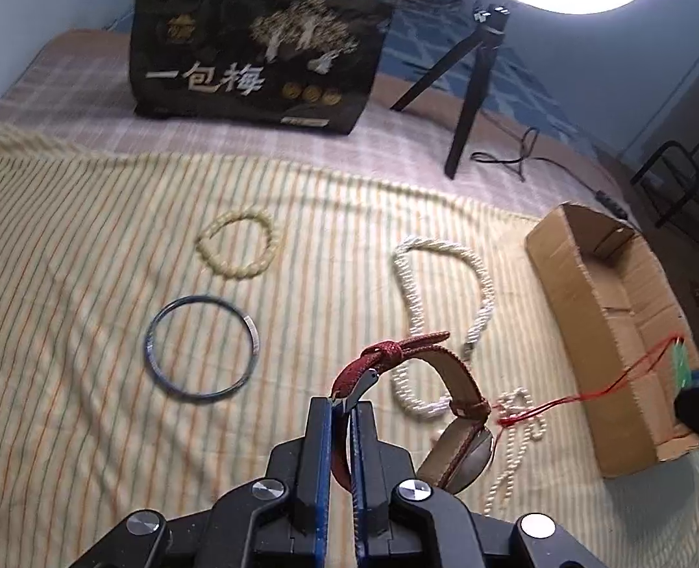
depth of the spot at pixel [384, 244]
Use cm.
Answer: 32.8
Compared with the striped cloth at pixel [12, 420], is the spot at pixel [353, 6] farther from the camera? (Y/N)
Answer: Y
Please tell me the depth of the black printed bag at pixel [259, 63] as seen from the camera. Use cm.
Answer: 32.7
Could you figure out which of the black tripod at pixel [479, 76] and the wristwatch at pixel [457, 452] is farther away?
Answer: black tripod
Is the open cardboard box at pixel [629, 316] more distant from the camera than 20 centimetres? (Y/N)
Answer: Y
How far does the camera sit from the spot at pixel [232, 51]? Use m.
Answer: 0.311
